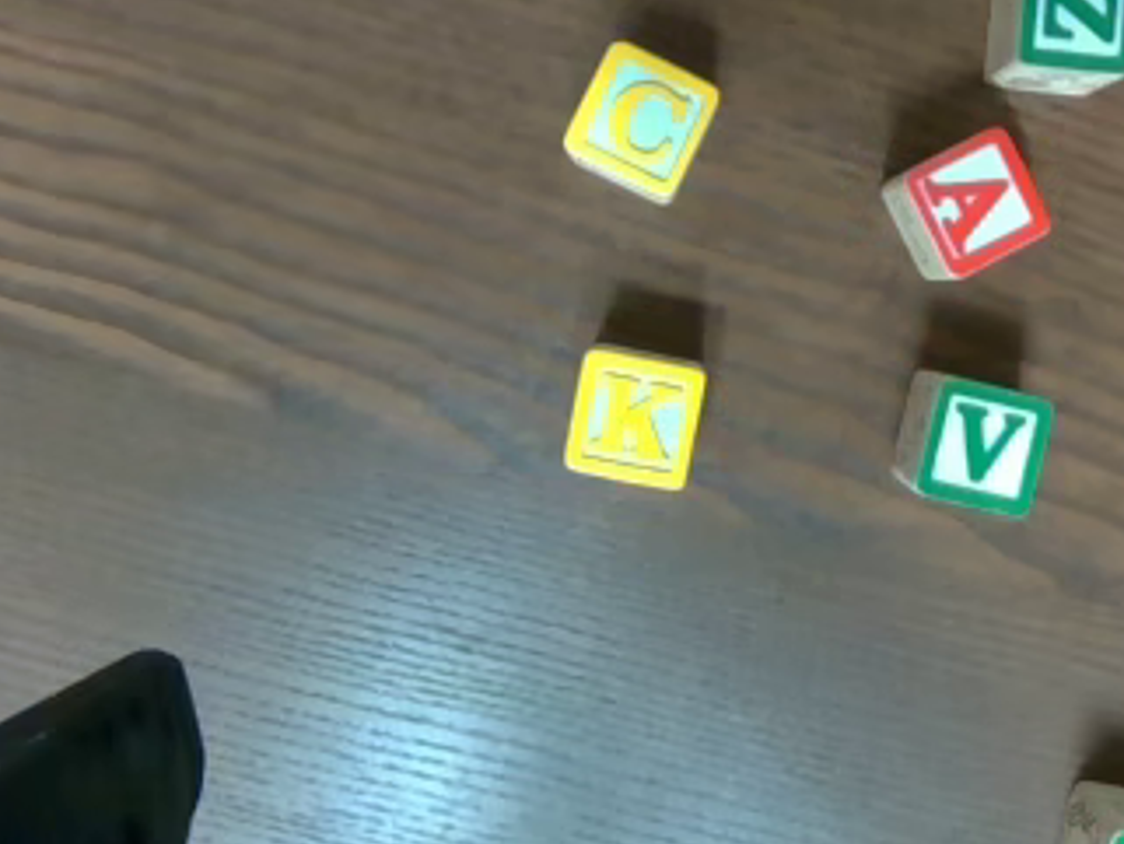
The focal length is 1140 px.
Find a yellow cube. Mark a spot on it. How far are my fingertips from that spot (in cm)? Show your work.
Where the fingertips would meet: at (725, 722), depth ≈ 9.5 cm
Yellow cube: at (646, 106), depth ≈ 27.6 cm
Forward = object depth - fingertip depth = 27.6 - 9.5 = 18.1 cm
Right of the fingertips ≈ -2.1 cm
Down from the fingertips ≈ -8.5 cm
Straight-line distance = √(forward² + right² + down²) = √(18.1² + (-2.1)² + (-8.5)²) = 20.1 cm
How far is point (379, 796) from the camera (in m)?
0.305
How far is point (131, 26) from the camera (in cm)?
29.7
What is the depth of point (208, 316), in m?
0.299
